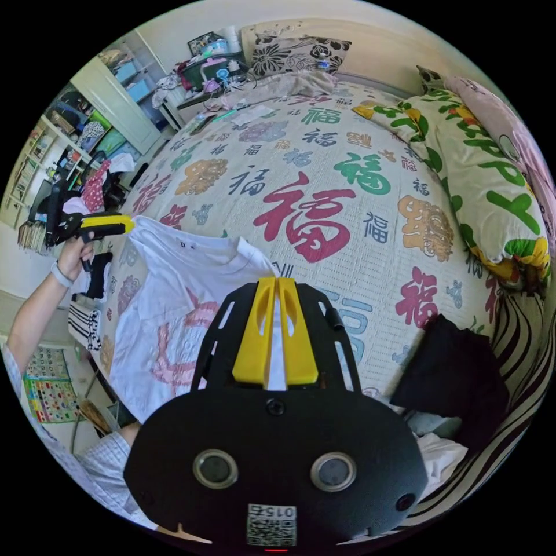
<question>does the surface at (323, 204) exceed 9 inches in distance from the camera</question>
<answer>Yes</answer>
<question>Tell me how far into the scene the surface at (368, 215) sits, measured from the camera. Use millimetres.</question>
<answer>The surface at (368, 215) sits about 288 millimetres away.</answer>
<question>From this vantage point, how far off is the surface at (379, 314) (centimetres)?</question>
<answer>25.0 centimetres, roughly.</answer>
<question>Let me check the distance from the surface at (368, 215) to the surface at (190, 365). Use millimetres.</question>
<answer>~485 millimetres</answer>
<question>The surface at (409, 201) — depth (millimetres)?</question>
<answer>About 280 millimetres.</answer>
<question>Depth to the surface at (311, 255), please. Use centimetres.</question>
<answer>The depth is 28.9 centimetres.</answer>
